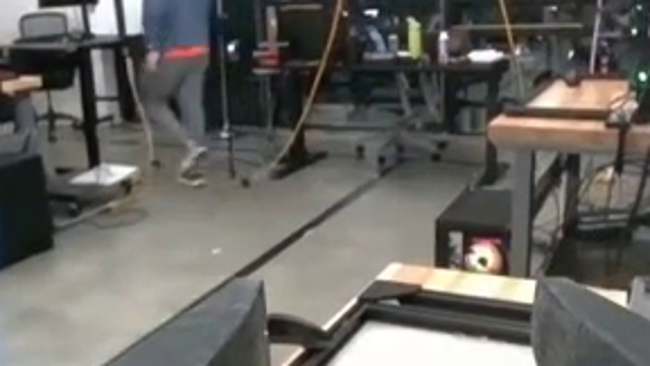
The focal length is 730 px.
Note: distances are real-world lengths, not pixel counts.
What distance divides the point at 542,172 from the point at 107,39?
2.54 m

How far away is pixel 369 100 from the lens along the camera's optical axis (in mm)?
5040

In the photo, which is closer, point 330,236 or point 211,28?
point 330,236

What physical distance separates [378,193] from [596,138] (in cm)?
244.1

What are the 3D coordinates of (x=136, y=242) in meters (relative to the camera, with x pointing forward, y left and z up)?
(3.596, 0.923, -0.293)

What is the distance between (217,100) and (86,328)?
2.48m

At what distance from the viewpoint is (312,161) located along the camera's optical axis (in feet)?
16.58

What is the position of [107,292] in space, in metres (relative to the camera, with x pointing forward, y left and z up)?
(3.012, 0.895, -0.451)

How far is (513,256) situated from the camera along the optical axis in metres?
2.08

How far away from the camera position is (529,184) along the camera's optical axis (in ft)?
6.62

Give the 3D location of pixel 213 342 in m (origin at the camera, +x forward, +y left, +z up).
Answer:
(0.082, 0.013, -0.018)

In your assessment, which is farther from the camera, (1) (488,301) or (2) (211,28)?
(2) (211,28)

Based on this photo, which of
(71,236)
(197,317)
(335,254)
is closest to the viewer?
(197,317)

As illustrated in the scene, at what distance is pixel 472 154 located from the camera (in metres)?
4.95

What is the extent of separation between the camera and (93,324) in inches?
107.48

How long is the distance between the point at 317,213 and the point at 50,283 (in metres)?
1.40

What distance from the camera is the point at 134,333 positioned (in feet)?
8.63

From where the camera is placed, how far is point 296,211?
3.98 m

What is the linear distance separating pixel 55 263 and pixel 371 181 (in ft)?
6.34

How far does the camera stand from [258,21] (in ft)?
14.16

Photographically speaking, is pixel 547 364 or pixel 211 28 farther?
pixel 211 28

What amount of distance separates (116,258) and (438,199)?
1753 millimetres

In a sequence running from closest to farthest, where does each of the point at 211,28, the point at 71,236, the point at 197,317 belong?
the point at 197,317 → the point at 71,236 → the point at 211,28
